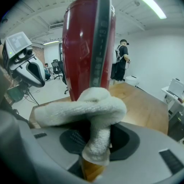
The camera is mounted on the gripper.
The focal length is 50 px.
**Distance of pixel x=132, y=73 relative to pixel x=85, y=108? (Unit: inches) Just the number.**
116.3

**depth from camera for the white cloth located at x=90, y=107
(Unit: inches) Just the number.**
2.6

**In this picture, how far from the camera is pixel x=85, y=108? (Unit: inches) Just the number.**
2.6

**Need depth of pixel x=132, y=73 from the camera. (Unit: inches) Just the number.**
82.0

**Pixel x=143, y=53 vs pixel x=149, y=107: is the first one nearer the camera? (yes/no)**
no

